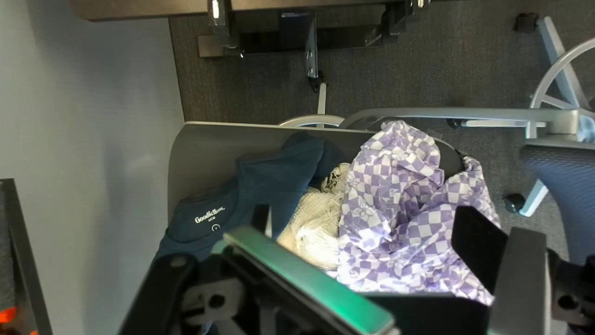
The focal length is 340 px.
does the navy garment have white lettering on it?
Yes, there is white lettering on the navy garment.
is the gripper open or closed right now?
The gripper is open.
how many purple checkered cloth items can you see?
There is one purple checkered item.
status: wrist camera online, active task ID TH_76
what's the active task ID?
TH_76
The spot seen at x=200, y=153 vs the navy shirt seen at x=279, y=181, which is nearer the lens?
The navy shirt
